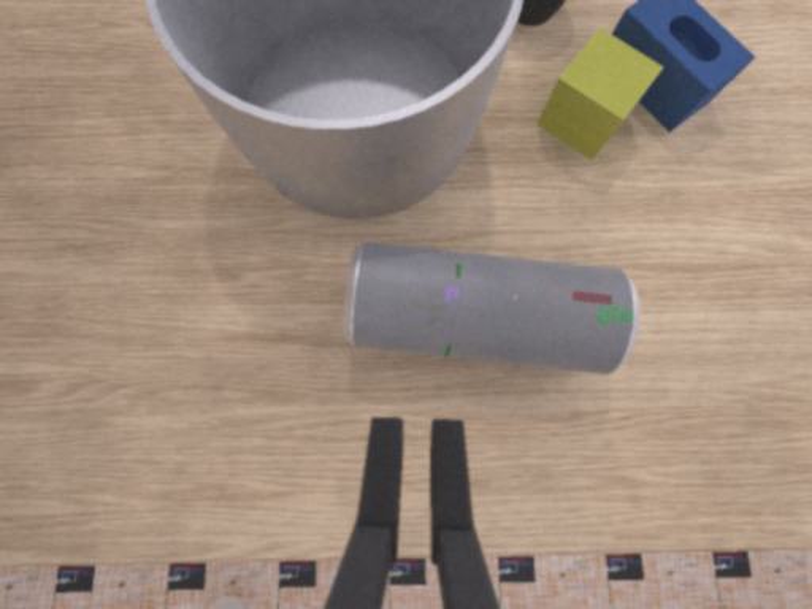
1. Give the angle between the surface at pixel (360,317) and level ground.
37 deg
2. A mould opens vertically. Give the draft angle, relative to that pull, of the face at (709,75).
89 deg
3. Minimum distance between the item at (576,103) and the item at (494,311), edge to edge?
0.078 m
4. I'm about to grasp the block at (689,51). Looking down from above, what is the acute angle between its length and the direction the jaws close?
51 deg
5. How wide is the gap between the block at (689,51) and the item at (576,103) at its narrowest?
0.012 m
